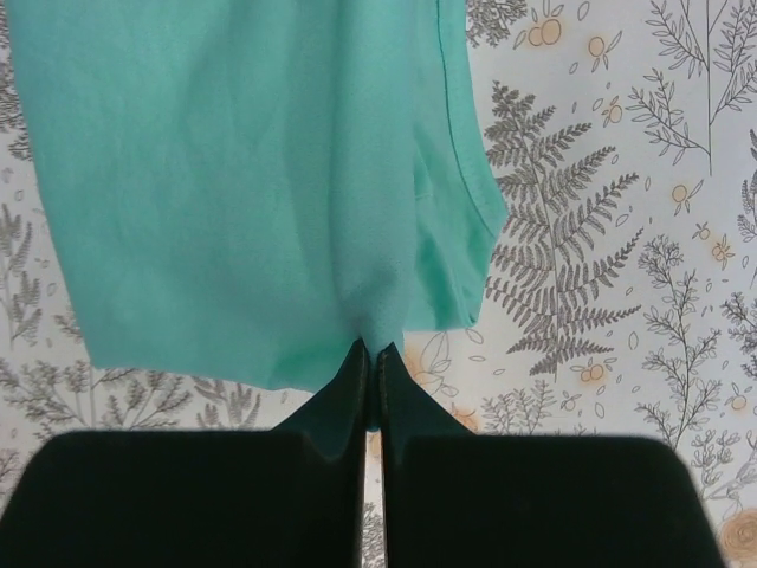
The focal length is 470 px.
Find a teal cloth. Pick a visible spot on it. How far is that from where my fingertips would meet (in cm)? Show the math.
Where the fingertips would meet: pixel (374, 349), depth ≈ 14.9 cm
Teal cloth: pixel (269, 192), depth ≈ 19.7 cm
Forward = object depth − fingertip depth = 19.7 − 14.9 = 4.8 cm
Right of the fingertips ≈ -4.5 cm
Down from the fingertips ≈ -6.0 cm
Straight-line distance = √(forward² + right² + down²) = √(4.8² + (-4.5)² + (-6.0)²) = 8.9 cm
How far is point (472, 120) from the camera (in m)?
0.22
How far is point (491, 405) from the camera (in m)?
0.27
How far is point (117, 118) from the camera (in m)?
0.20
